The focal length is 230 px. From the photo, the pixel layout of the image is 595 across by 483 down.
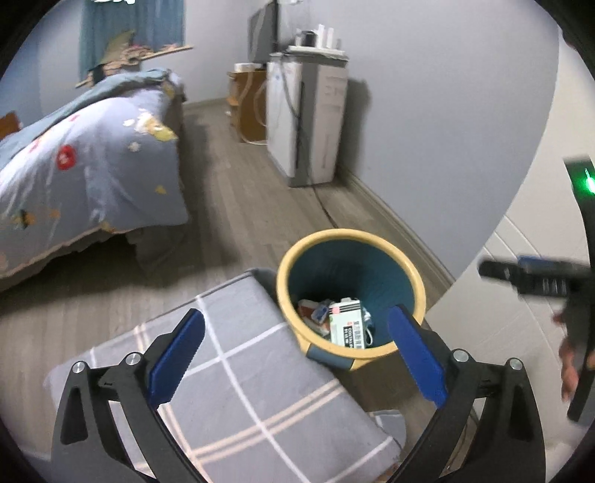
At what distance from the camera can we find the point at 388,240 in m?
0.833

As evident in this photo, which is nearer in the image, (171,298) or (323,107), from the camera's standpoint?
(171,298)

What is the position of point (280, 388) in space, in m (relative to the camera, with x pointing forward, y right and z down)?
(0.275, -0.025, 0.199)

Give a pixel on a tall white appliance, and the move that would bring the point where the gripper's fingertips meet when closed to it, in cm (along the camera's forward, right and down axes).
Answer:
(308, 119), offset (68.5, 4.1, -54.0)

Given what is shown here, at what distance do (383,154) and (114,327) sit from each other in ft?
3.657

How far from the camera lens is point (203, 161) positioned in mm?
1202

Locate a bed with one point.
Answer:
[86,167]

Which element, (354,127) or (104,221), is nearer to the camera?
(104,221)

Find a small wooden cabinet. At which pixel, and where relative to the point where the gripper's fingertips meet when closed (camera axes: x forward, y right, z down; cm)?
(249, 104), offset (109.3, -30.8, -92.7)

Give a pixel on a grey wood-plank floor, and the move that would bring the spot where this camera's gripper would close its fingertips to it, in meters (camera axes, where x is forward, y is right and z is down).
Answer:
(260,193), offset (0.859, -0.168, -0.265)

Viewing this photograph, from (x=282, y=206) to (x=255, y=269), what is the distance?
20.99 inches

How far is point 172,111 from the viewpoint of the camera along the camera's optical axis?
970mm

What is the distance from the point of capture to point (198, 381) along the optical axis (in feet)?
0.881

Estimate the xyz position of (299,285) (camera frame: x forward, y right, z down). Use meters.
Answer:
(0.458, 0.003, 0.080)

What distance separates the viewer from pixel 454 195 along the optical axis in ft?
1.818

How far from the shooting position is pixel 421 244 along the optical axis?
724mm

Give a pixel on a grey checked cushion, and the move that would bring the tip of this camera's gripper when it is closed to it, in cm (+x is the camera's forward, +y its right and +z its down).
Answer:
(253, 378), offset (15.1, -6.4, 15.4)

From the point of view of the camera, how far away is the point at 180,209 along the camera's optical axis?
58.5 cm

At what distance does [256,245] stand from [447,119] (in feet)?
2.429

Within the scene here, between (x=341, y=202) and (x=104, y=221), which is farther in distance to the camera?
(x=341, y=202)

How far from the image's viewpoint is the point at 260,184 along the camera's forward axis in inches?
41.04

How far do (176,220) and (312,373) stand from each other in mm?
546
